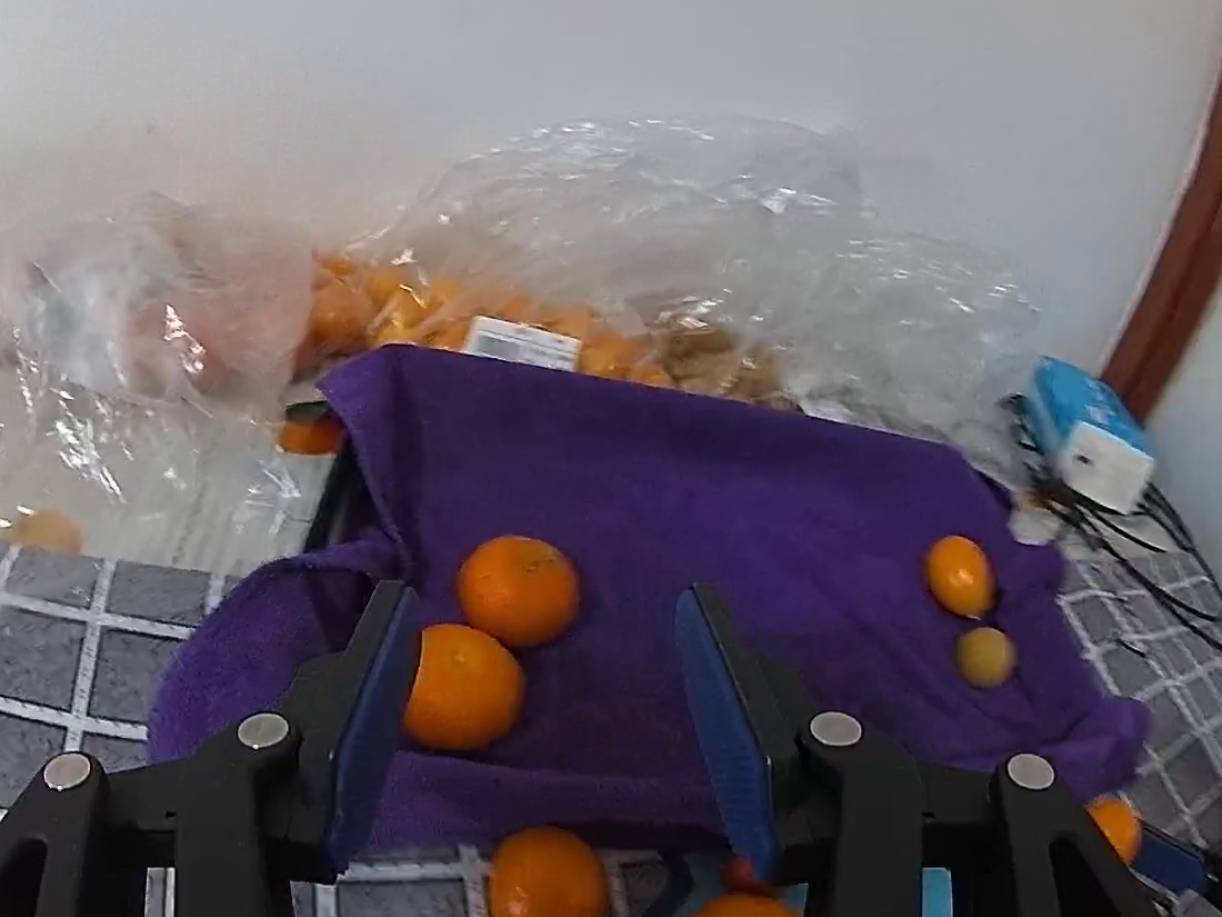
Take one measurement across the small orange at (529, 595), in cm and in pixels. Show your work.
True size: about 4.1 cm
Edges: (466, 558), (572, 620)
Size in the image = sqrt((572 - 466)^2 + (620 - 558)^2) = 123 px
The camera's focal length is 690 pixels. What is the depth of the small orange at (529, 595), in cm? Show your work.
Depth = focal length * true size / size in the image = 690 * 4.1 / 123 = 23.0 cm
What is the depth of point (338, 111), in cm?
36.0
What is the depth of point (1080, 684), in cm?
21.9
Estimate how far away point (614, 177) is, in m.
0.372
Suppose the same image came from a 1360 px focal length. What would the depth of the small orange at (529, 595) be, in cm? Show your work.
Depth = focal length * true size / size in the image = 1360 * 4.1 / 123 = 45.3 cm
